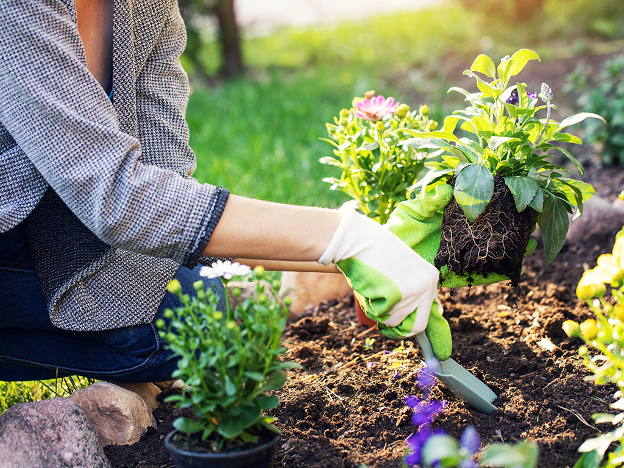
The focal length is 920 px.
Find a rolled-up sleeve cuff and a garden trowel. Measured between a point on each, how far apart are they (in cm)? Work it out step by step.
Rolled-up sleeve cuff: at (208, 225), depth ≈ 105.5 cm
Garden trowel: at (460, 379), depth ≈ 117.8 cm
Gap across the image ≈ 36.5 cm
Depth gap = 117.8 - 105.5 = 12.3 cm
Straight-line distance = √(gap across the image² + depth gap²) = √(36.5² + 12.3²) = 38.5 cm
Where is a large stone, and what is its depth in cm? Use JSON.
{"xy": [114, 412], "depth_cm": 119.5}
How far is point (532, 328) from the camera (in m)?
1.377
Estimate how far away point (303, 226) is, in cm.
109.0
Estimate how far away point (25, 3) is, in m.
1.029
